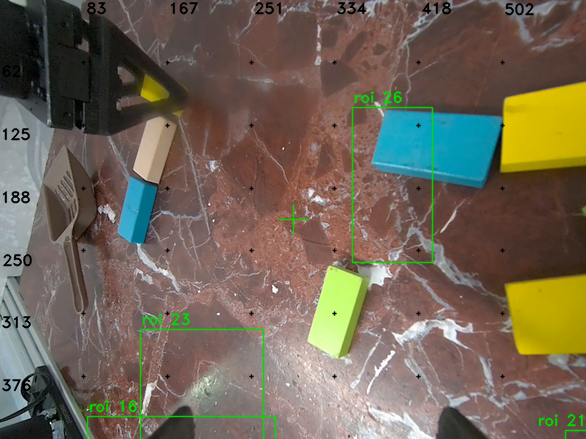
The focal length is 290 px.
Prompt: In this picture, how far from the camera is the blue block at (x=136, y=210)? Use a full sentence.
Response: Seen from the camera, the blue block at (x=136, y=210) lies at a depth of 29.2 cm.

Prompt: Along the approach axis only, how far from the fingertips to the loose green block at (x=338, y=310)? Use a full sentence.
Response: Along the gripper's pointing direction, the loose green block at (x=338, y=310) lies ahead of the fingertips by 8.3 cm.

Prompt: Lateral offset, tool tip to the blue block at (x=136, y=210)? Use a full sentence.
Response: Seen from the wrist camera, the blue block at (x=136, y=210) is offset from the fingertips by 18.4 cm left.

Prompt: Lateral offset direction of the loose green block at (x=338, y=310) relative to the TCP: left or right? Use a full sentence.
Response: Relative to my fingers, the loose green block at (x=338, y=310) is on my right.

